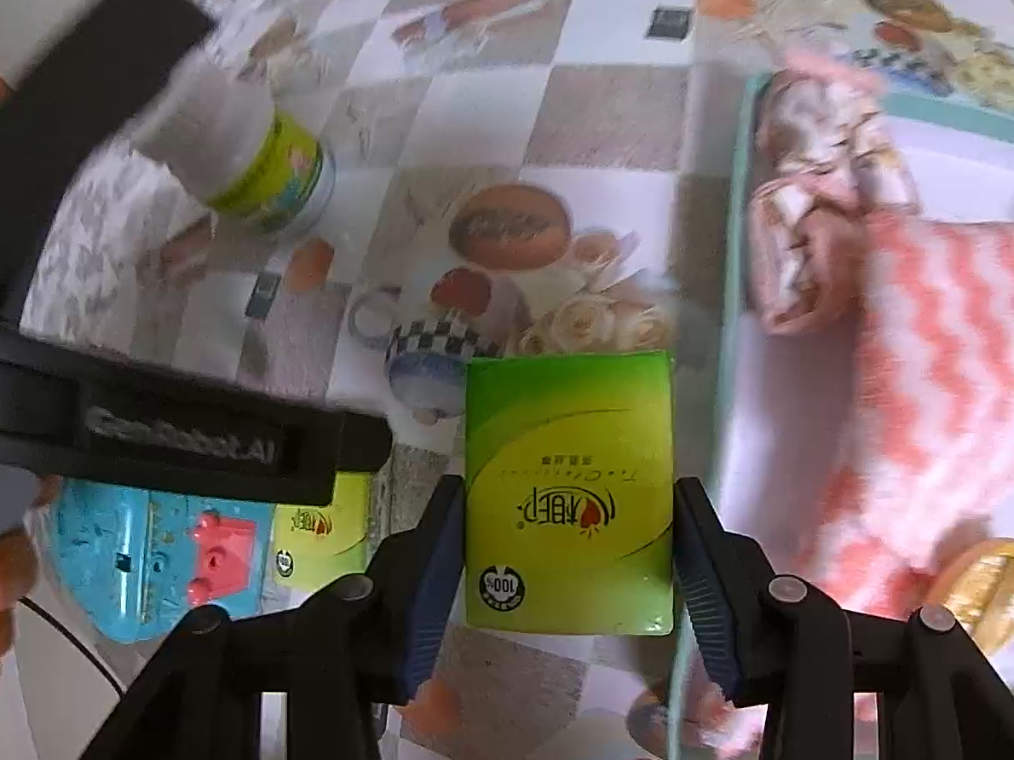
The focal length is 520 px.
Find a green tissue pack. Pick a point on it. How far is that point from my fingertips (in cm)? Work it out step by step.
Where the fingertips would meet: pixel (567, 494), depth ≈ 12.9 cm
Green tissue pack: pixel (565, 440), depth ≈ 11.0 cm
Ahead = object depth − fingertip depth = 11.0 − 12.9 = -1.9 cm
Right of the fingertips ≈ -0.1 cm
Down from the fingertips ≈ -1.7 cm
Distance = √(ahead² + right² + down²) = √((-1.9)² + (-0.1)² + (-1.7)²) = 2.6 cm
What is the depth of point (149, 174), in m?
0.316
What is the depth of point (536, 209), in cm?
20.7
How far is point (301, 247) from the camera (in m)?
0.237
